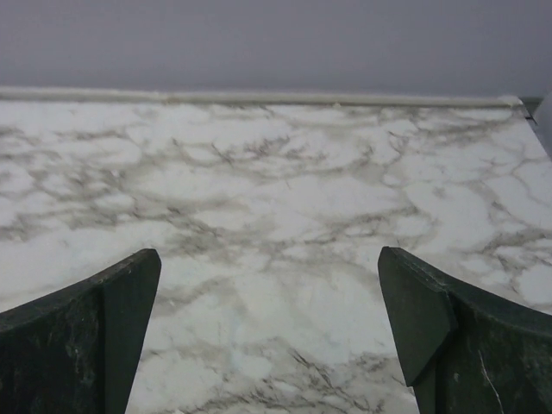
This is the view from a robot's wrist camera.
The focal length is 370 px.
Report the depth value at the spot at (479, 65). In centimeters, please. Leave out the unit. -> 50.0
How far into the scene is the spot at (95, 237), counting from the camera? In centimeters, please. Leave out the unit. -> 37.7
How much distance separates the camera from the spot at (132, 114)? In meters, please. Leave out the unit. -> 0.519
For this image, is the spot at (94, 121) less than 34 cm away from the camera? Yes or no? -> No
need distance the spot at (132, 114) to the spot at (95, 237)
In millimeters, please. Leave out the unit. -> 213
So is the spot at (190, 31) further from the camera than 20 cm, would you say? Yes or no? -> Yes
